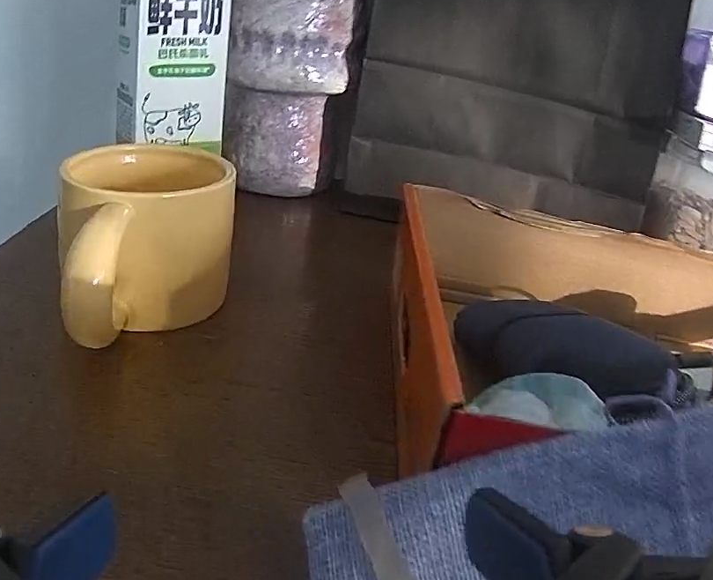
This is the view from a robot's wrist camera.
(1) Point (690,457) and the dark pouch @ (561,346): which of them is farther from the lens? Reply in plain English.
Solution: The dark pouch @ (561,346) is more distant.
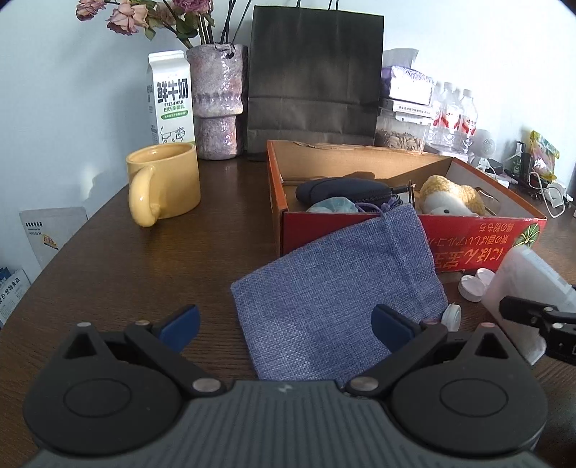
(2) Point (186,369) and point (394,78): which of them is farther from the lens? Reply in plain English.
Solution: Point (394,78) is more distant.
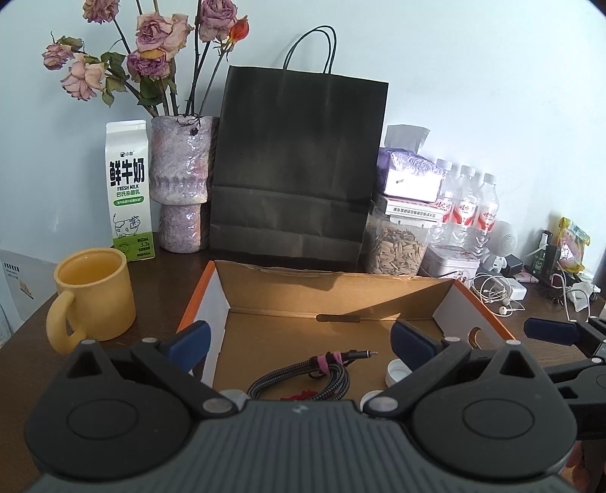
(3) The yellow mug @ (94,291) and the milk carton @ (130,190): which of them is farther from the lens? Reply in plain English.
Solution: The milk carton is more distant.
